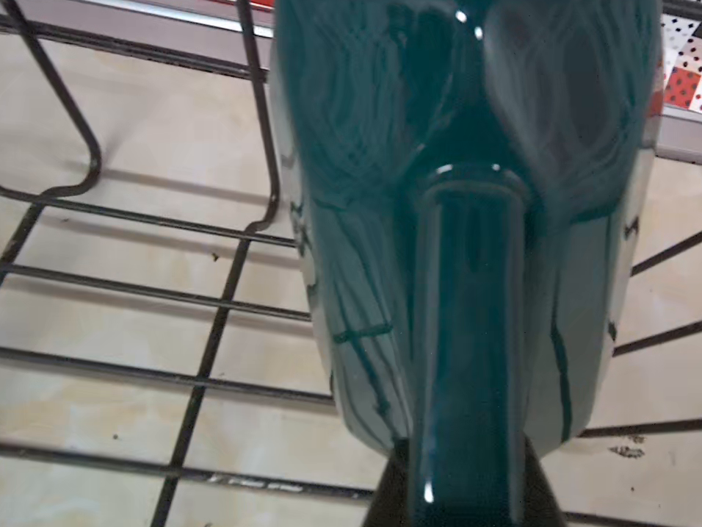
I need to know if the surface at (x=72, y=388) is closer than 0.4m to the camera.
[1] Yes
[2] No
=> [1]
I need to know if the surface at (x=31, y=204) is closer than 0.3m to the camera.
[1] No
[2] Yes
=> [2]
I need to know if the surface at (x=26, y=335) is closer than 0.12m to the camera.
[1] No
[2] Yes
=> [1]
I need to know if the surface at (x=122, y=314) is closer than 0.3m to the camera.
[1] No
[2] Yes
=> [2]
I need to know if the surface at (x=51, y=183) is closer than 0.15m to the camera.
[1] Yes
[2] No
=> [2]
I need to know if the surface at (x=149, y=351) is closer than 0.1m to the camera.
[1] No
[2] Yes
=> [1]
Camera distance of the surface at (x=89, y=515)?
[1] 0.341m
[2] 0.198m
[3] 0.115m
=> [2]
If I drew a straight line from the surface at (x=149, y=351) to the surface at (x=26, y=335), how long would it be?
[1] 0.010m
[2] 0.020m
[3] 0.091m
[4] 0.043m
=> [4]
